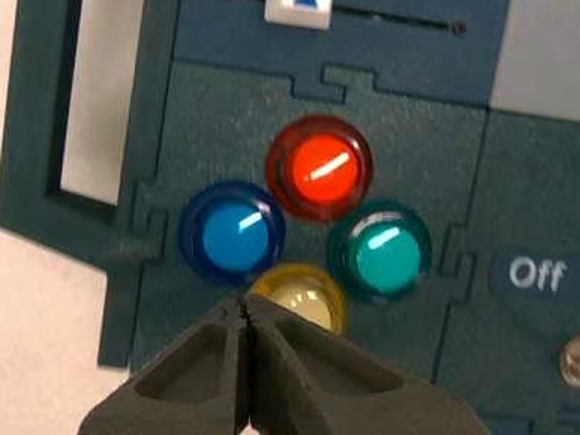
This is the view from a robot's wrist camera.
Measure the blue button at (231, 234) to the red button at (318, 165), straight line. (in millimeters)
Around 33 millimeters.
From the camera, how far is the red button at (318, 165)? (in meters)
Its depth is about 0.196 meters.
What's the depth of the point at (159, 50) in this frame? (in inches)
Estimated at 7.5 inches.
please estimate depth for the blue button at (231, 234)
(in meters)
0.195 meters.
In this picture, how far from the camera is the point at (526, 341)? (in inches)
Roughly 8.9 inches from the viewpoint.
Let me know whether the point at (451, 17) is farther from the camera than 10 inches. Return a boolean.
false
